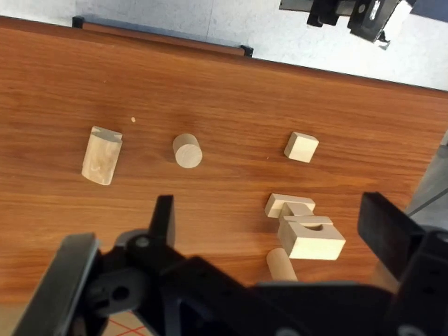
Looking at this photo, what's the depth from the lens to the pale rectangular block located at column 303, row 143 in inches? 15.8 inches
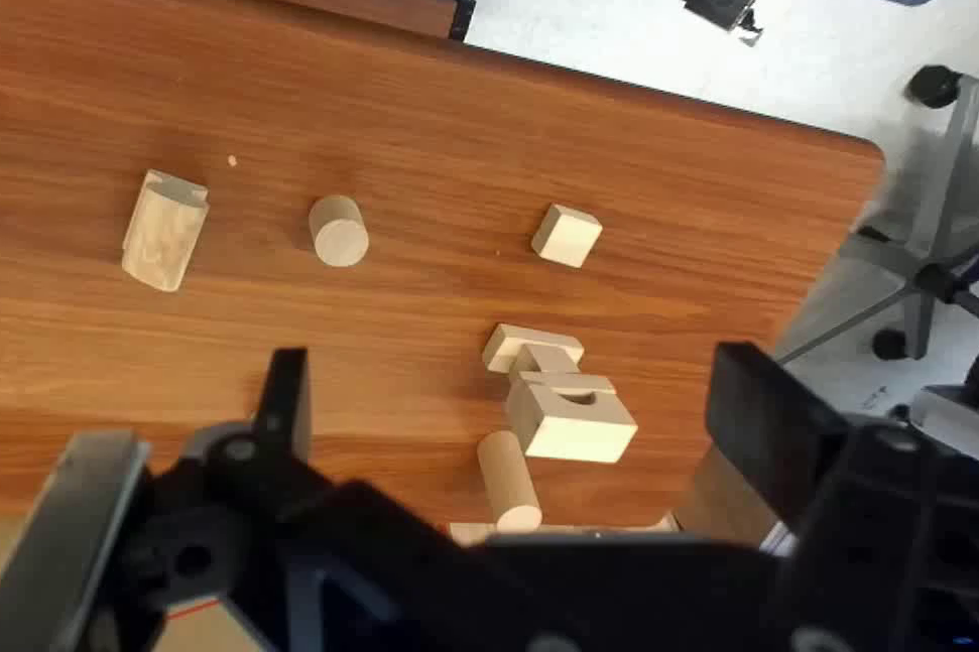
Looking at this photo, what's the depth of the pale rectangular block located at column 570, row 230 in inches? 16.9 inches
